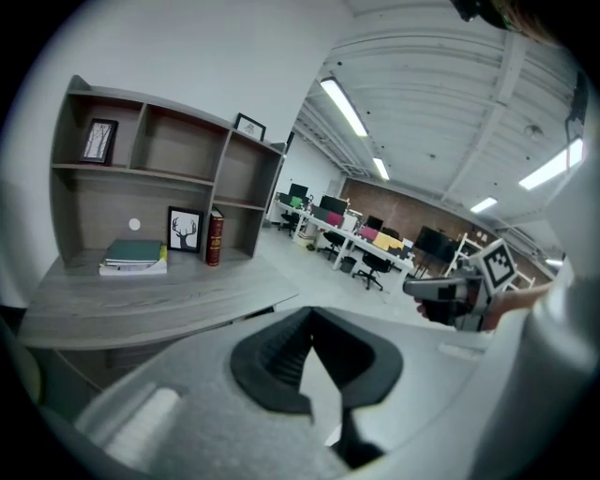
Am I right that the point at (309,275) is closer to the camera than the point at (425,219), or not? Yes or no? Answer: yes
I need the actual distance from the point at (425,219) to the point at (215,159), not the on-screen one. Measure in feet. Answer: 18.9 ft
Checking: how far is the point at (374,192) from my camera right now (feet)? Answer: 16.9 ft
Camera distance of the point at (285,171) (feet)? Answer: 12.7 ft
how far apart the point at (285,171) and the point at (238,292)
Measure in feet. Answer: 13.2 ft
